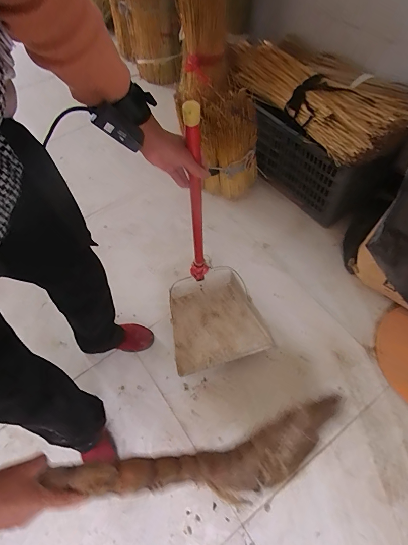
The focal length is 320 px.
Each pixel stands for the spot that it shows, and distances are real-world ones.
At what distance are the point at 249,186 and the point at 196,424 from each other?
878mm

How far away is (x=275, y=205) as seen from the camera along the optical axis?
1229 mm

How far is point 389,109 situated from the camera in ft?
2.857

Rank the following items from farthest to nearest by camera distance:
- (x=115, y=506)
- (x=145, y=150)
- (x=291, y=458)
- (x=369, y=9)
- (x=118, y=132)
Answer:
(x=369, y=9) > (x=115, y=506) > (x=291, y=458) > (x=145, y=150) > (x=118, y=132)

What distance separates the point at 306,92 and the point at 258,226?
18.11 inches

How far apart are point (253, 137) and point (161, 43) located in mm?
752

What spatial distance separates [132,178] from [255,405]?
0.935 metres

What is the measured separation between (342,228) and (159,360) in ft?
2.580

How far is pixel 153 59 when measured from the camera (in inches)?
56.85

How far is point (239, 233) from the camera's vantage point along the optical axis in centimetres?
119.2

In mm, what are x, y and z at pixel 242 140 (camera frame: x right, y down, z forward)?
(126, -438, 1049)

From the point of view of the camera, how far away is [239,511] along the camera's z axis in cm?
78.2

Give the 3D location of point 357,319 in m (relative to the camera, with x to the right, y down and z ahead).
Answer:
(0.489, 0.148, 1.002)

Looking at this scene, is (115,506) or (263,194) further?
(263,194)

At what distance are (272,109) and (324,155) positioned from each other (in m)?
0.235

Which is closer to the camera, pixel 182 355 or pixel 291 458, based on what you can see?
pixel 291 458

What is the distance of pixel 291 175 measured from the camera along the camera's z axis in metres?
1.149

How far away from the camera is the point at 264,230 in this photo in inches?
46.83

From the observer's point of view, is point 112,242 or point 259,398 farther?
point 112,242

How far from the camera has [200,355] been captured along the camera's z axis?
906mm

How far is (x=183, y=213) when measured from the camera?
121.9cm

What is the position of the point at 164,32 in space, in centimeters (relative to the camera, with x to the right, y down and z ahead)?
(-17.3, -104.7, 137.6)

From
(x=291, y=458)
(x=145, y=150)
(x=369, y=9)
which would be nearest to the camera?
(x=145, y=150)
